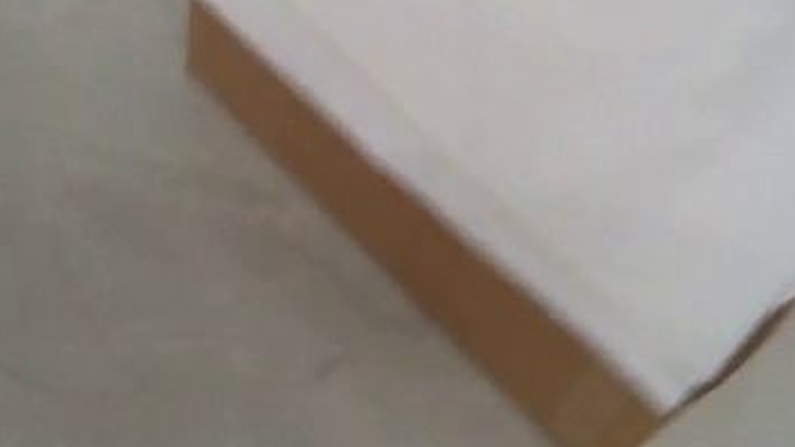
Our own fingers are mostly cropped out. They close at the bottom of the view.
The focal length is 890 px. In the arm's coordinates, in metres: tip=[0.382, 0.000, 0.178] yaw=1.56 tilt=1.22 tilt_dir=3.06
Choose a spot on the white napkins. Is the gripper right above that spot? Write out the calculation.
White napkins: at (568, 57)
Where the gripper would land: below the image
Offset right in the image ≈ 0.083 m
Offset up in the image ≈ 0.173 m
Image right, in the arm's axes = (cos(yaw), sin(yaw)) = (cos(1.56), sin(1.56)) = (0.011, 1.000)
Image up, in the arm's axes = (-sin(yaw), cos(yaw)) = (-1.000, 0.011)
Move = offset right × image right + offset up × image up = 0.083 × (0.011, 1.000) + 0.173 × (-1.000, 0.011) = (-0.172, 0.085) m
New position = tip + move = (0.382, 0.000) + (-0.172, 0.085) = (0.210, 0.085) m
Length of the move = √((-0.172)² + 0.085²) = 0.192 m
Lined up (within 0.02 m)? 0.192 ≥ 0.02, so no
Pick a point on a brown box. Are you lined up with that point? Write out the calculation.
Brown box: at (387, 238)
Where the gripper would land: below the image
Offset right in the image ≈ 0.031 m
Offset up in the image ≈ 0.124 m
Image right, in the arm's axes = (cos(yaw), sin(yaw)) = (cos(1.56), sin(1.56)) = (0.011, 1.000)
Image up, in the arm's axes = (-sin(yaw), cos(yaw)) = (-1.000, 0.011)
Move = offset right × image right + offset up × image up = 0.031 × (0.011, 1.000) + 0.124 × (-1.000, 0.011) = (-0.124, 0.032) m
New position = tip + move = (0.382, 0.000) + (-0.124, 0.032) = (0.258, 0.032) m
Length of the move = √((-0.124)² + 0.032²) = 0.128 m
Lined up (within 0.02 m)? 0.128 ≥ 0.02, so no
